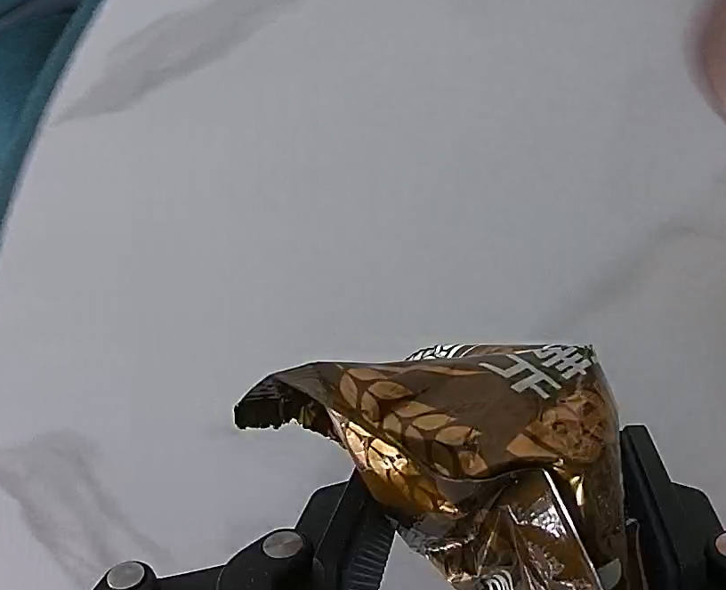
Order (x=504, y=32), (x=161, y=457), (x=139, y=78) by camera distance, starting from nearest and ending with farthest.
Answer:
(x=161, y=457) < (x=504, y=32) < (x=139, y=78)

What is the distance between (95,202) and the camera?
9.36 inches

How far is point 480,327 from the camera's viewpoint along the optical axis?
18.1 centimetres

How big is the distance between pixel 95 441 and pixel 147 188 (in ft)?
0.367

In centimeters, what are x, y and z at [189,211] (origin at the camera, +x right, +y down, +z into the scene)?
(-7.6, -3.5, 22.4)

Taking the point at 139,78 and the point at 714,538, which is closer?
the point at 714,538

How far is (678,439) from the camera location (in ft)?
0.499

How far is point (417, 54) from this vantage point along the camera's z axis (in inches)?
9.54

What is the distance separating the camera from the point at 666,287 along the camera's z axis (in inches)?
6.87

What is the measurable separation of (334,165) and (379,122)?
0.028 m

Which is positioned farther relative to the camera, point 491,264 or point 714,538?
point 491,264

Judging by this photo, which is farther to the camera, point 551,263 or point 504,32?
point 504,32

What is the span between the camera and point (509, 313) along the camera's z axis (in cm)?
18.1

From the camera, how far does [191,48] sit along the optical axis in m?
0.275

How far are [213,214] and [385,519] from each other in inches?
6.43

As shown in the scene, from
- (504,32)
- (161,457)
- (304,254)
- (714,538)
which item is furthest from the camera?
(504,32)

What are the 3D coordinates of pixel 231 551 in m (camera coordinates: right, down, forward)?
(-0.047, 0.082, 0.162)

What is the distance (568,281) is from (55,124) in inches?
11.37

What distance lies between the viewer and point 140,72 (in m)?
0.275

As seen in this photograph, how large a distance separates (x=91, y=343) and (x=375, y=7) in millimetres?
214

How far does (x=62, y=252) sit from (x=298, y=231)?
0.120 metres

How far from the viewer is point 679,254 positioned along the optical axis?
0.587 feet

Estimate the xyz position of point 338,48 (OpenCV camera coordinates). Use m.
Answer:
(-0.017, -0.121, 0.253)
